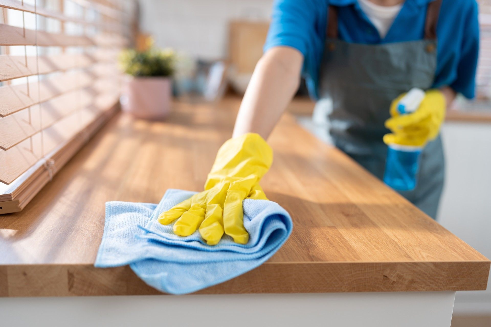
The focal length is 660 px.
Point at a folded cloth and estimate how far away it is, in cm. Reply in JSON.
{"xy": [190, 251], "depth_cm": 96.6}
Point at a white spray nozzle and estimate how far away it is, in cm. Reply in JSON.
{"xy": [411, 101], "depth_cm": 140.3}
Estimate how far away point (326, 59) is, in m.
1.593
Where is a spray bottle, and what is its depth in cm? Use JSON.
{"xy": [404, 153], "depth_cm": 142.3}
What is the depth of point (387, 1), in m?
1.508
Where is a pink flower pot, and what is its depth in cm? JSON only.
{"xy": [147, 97], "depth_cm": 183.9}
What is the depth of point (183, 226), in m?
0.998
